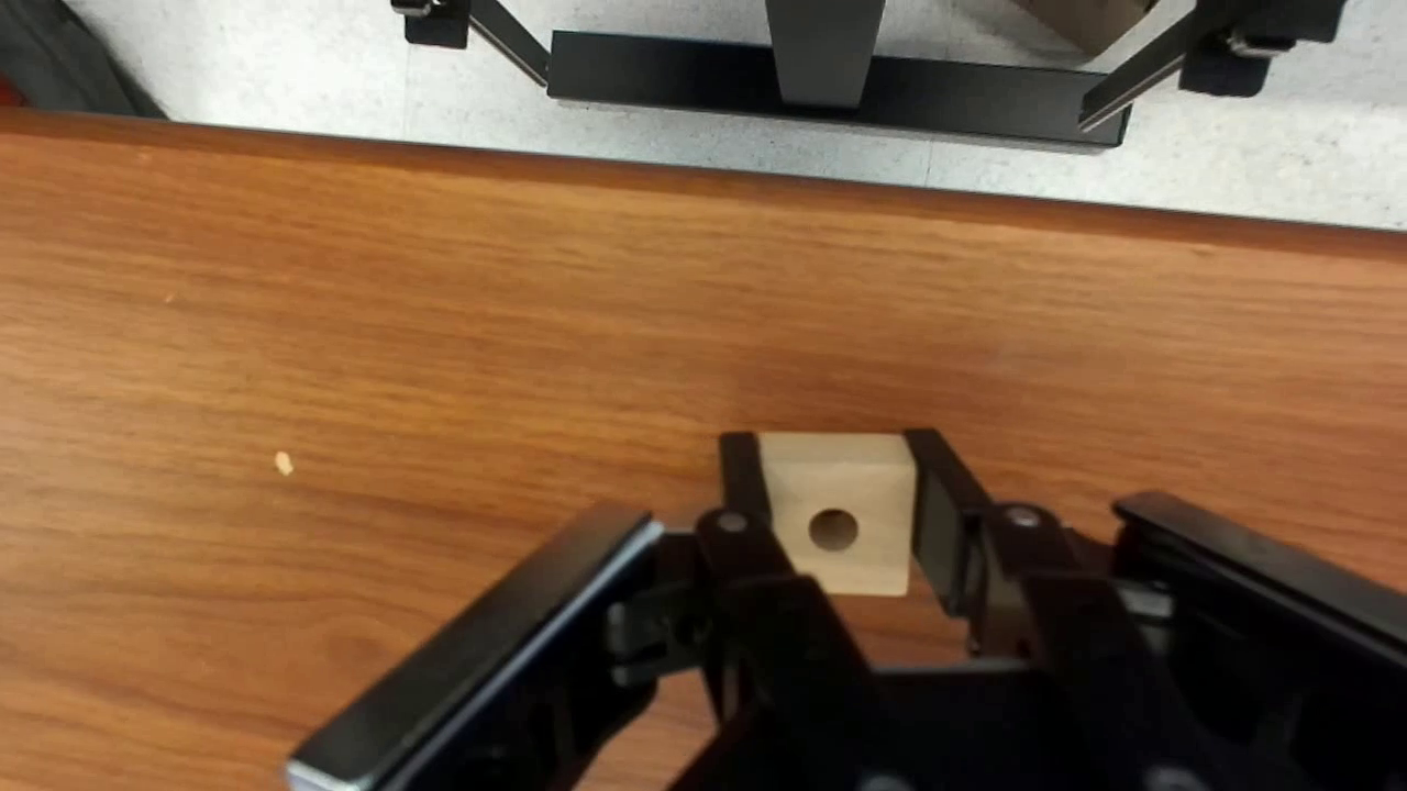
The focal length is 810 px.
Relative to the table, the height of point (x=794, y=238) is 0.0 inches.
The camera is 6.8 inches above the table.
